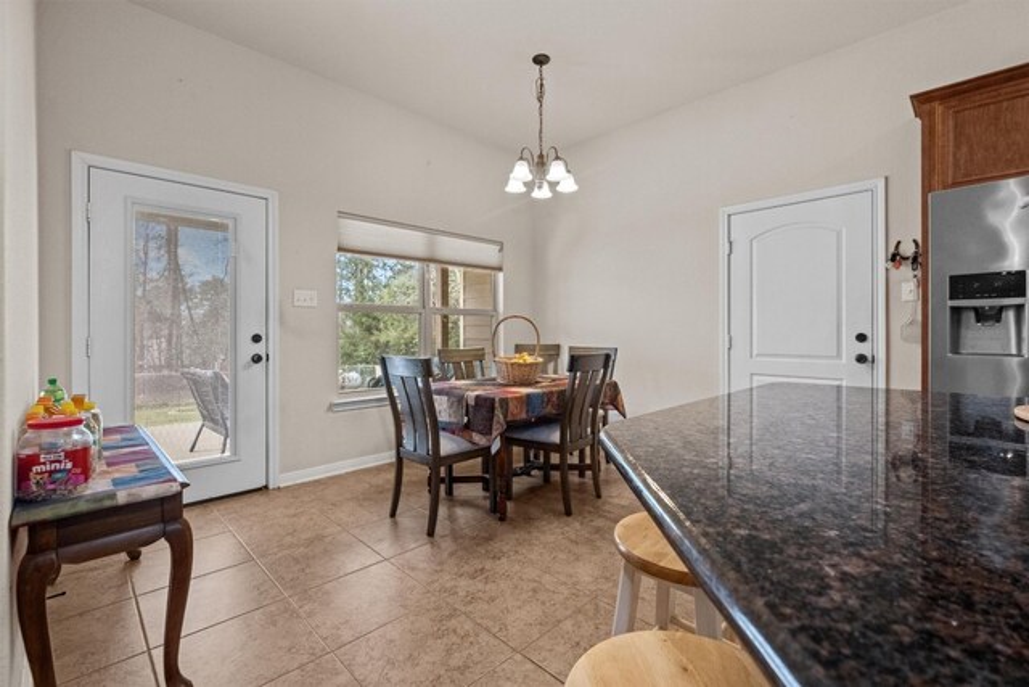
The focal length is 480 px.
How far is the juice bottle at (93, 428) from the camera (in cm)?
167.7
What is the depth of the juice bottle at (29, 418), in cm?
143.4
